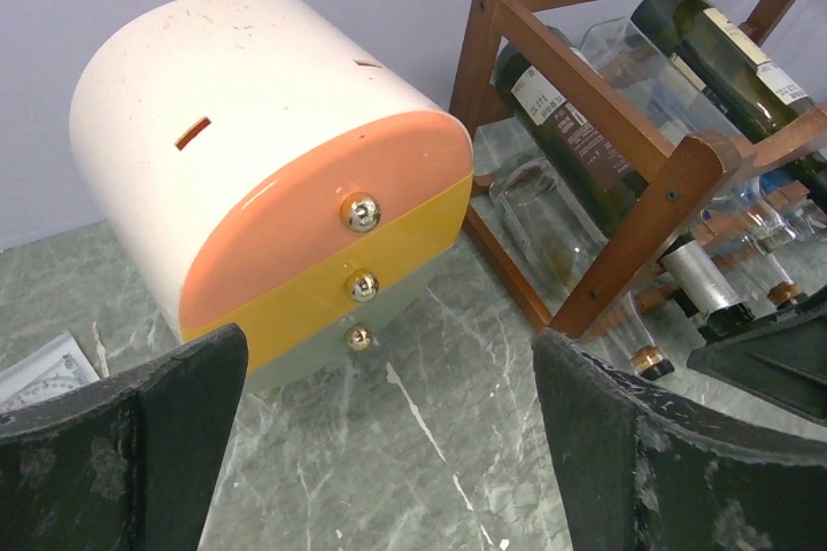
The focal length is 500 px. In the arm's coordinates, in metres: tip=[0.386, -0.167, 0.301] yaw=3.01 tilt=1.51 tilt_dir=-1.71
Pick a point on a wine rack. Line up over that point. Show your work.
Wine rack: pixel (688, 171)
Going straight down, the gripper lands at: (364, 515)
Gap right in the image ≈ 0.161 m
Gap up in the image ≈ 0.130 m
Image right, in the arm's axes = (cos(yaw), sin(yaw)) = (cos(3.01), sin(3.01)) = (-0.991, 0.131)
Image up, in the arm's axes = (-sin(yaw), cos(yaw)) = (-0.131, -0.991)
Move = gap right × image right + gap up × image up = 0.161 × (-0.991, 0.131) + 0.130 × (-0.131, -0.991) = (-0.177, -0.108) m
New position = tip + move = (0.386, -0.167) + (-0.177, -0.108) = (0.209, -0.275) m
Length of the move = √((-0.177)² + (-0.108)²) = 0.207 m
Lined up before the move (within 0.02 m)? 0.207 ≥ 0.02, so no
